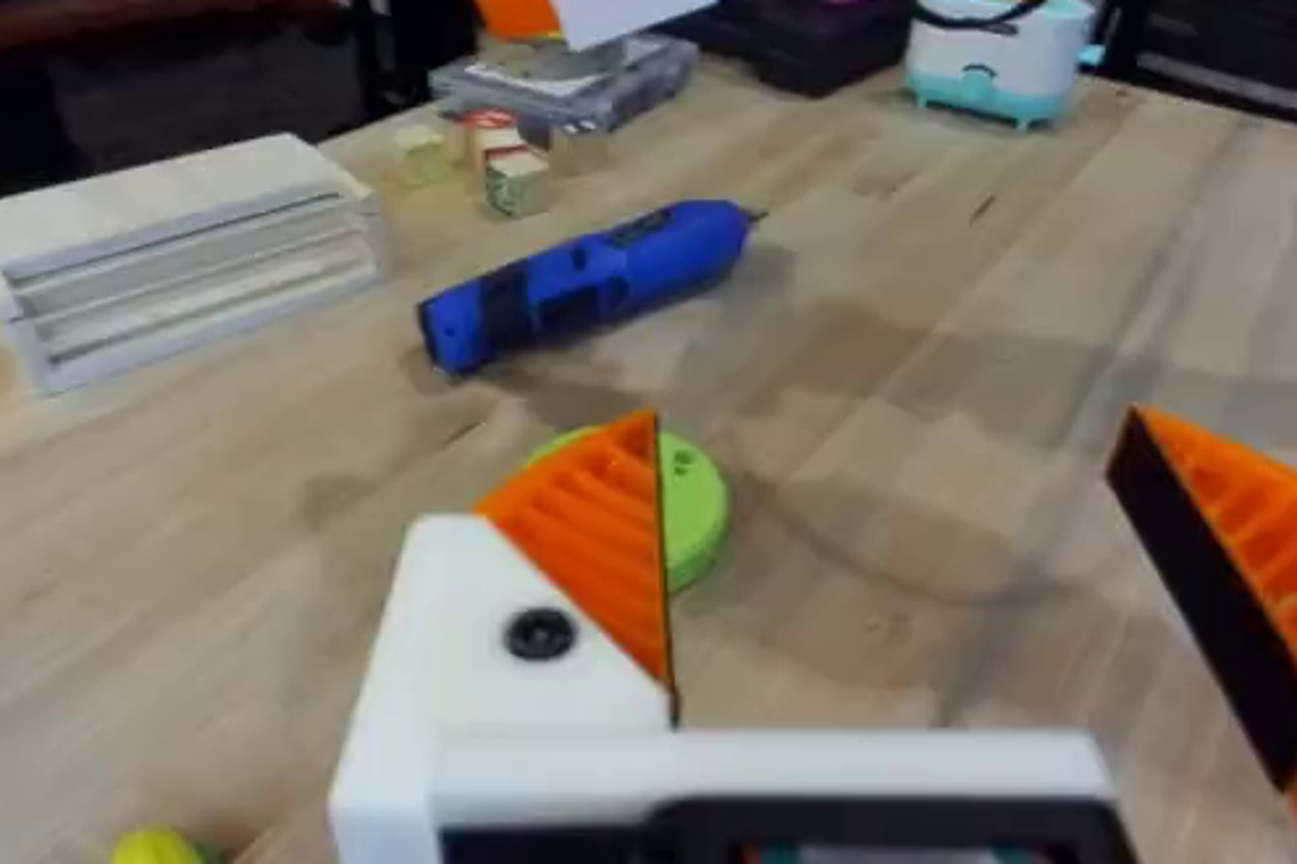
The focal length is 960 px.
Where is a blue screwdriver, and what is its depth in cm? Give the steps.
Position in the image: (584, 282)
Edges: (575, 240), (605, 324)
Span in the image = sqrt((605 - 575)**2 + (324 - 240)**2) = 89 px
Real span ~ 4.7 cm
Distance from the camera = focal length * real span / span in the image = 960 * 4.7 / 89 = 50.7 cm
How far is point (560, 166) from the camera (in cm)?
67.6
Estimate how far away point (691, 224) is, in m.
0.526
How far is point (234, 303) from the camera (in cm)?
50.5
